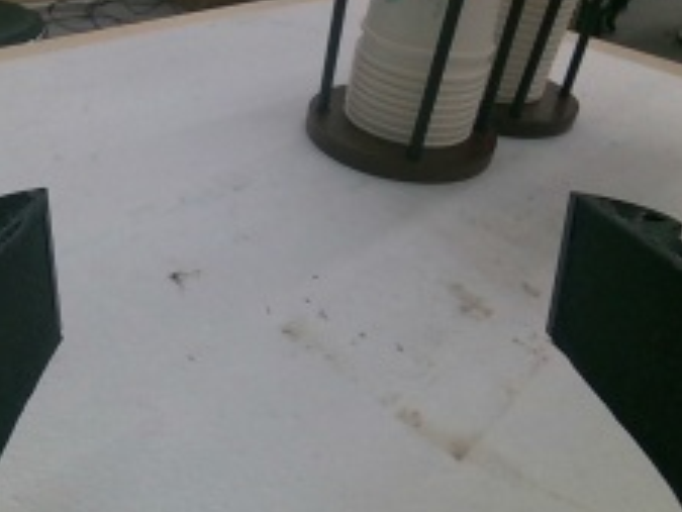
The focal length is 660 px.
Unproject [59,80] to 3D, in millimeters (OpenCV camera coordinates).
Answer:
(-176, -110, 386)

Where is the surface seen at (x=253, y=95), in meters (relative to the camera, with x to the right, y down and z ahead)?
(-0.056, -0.102, 0.410)

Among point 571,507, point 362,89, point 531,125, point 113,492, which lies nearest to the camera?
point 113,492

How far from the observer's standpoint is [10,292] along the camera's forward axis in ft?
0.257

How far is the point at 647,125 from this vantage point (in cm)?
46.9

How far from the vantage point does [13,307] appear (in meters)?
0.080

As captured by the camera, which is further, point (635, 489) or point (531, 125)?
point (531, 125)

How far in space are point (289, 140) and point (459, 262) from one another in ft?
0.408

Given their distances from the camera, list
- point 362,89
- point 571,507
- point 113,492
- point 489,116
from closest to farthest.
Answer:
point 113,492 → point 571,507 → point 362,89 → point 489,116

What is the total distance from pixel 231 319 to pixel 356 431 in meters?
0.062

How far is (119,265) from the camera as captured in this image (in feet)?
0.831

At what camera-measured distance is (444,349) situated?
0.814 feet

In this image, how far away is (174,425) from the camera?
19.7 cm

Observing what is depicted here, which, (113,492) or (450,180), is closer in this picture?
(113,492)

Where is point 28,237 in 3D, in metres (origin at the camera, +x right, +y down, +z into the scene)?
(-0.042, -0.002, 0.084)

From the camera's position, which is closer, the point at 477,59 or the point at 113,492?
the point at 113,492

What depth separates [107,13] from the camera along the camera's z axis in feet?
8.295

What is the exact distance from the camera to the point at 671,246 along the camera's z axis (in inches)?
3.52

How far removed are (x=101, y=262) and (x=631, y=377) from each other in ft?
0.679

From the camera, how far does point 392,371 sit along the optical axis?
0.769 feet

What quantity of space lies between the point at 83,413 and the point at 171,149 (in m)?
0.177

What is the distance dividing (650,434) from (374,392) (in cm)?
13.7

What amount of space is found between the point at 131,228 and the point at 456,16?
173 millimetres
